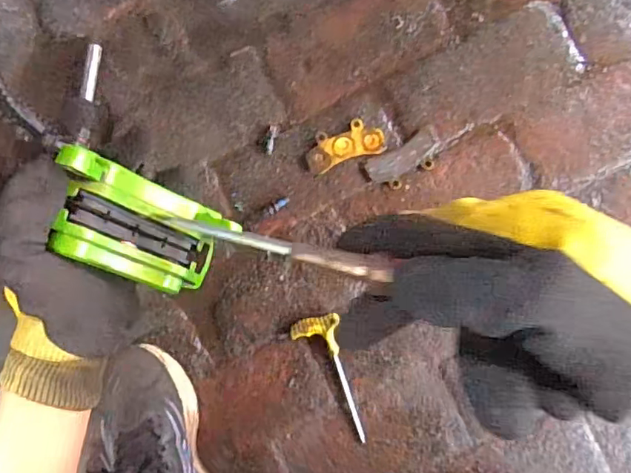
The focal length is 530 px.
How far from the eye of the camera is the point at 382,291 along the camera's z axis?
248 mm

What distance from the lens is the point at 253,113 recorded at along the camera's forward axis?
22.74 inches

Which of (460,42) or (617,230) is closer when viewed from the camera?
(617,230)

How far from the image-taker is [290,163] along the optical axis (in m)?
0.57

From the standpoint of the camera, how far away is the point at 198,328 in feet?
1.95

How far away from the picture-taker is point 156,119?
0.58 meters

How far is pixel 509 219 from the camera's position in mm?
218

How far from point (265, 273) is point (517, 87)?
1.102 feet

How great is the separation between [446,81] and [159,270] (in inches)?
14.89

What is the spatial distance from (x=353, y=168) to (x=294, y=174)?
6.4 cm

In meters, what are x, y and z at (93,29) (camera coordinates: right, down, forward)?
(-0.254, -0.237, 0.591)

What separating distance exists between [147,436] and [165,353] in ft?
0.29

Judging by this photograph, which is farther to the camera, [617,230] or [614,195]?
[614,195]

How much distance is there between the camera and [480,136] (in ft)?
1.87

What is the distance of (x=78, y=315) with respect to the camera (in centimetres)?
32.7

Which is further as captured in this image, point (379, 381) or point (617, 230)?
point (379, 381)

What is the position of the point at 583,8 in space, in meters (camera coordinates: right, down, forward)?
(0.281, -0.239, 0.565)

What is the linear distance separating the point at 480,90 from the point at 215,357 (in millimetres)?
412

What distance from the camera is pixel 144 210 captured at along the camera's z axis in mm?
340

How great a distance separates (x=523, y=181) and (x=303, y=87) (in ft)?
0.84

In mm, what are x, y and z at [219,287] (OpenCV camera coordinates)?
(-109, 57, 591)
